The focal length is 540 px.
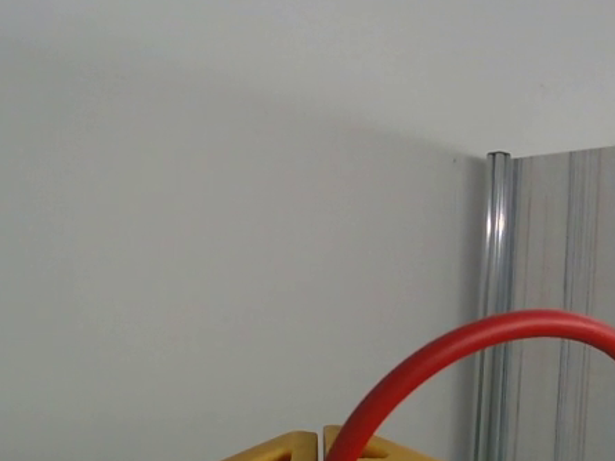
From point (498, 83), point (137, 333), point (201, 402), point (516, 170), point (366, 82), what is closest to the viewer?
point (137, 333)

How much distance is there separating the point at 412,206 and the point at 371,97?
0.655 ft

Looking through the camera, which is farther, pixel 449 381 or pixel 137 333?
pixel 449 381

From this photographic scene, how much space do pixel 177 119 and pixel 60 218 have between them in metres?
0.197

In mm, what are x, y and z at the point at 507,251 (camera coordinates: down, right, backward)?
(39, 361, -965)

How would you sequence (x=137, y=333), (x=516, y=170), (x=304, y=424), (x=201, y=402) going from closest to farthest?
(x=137, y=333) → (x=201, y=402) → (x=304, y=424) → (x=516, y=170)

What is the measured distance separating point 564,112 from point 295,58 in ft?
2.263

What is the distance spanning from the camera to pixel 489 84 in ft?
3.433

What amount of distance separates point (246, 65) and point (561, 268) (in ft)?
1.944

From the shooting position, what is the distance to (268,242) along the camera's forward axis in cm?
79.4

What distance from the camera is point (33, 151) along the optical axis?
0.634m

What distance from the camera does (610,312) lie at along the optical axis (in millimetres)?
805

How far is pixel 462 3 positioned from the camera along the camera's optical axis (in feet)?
3.279

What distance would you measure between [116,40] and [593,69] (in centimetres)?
106.3

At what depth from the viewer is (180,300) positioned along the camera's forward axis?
28.55 inches

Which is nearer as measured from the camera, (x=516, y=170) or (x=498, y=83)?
(x=516, y=170)

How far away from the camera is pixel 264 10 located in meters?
0.787

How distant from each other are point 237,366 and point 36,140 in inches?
15.53

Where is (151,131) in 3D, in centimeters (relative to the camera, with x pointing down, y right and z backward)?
(-12.7, -20.2, -70.4)

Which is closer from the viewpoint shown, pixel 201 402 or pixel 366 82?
pixel 201 402

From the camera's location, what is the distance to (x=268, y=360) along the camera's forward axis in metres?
0.796

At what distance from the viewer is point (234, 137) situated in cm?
76.4

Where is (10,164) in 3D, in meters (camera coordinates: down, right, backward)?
(-0.075, -0.341, -0.621)
